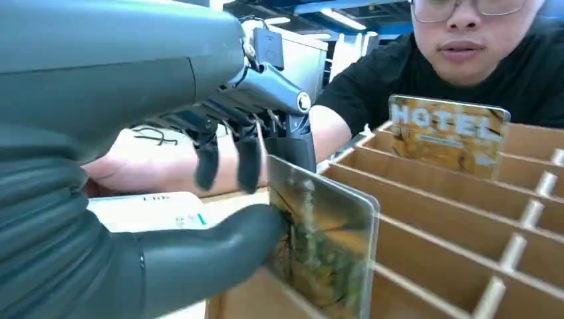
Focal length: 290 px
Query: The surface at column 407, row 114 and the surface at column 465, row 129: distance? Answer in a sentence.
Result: They're about 2.8 centimetres apart.
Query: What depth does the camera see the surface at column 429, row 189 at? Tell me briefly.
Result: Around 15.1 centimetres.
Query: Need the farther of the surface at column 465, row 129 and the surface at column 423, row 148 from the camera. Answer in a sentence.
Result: My answer is the surface at column 423, row 148.
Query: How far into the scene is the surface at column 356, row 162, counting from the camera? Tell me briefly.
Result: Estimated at 18.2 centimetres.
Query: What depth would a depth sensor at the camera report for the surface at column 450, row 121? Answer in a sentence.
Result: The camera is 13.4 centimetres from the surface at column 450, row 121.
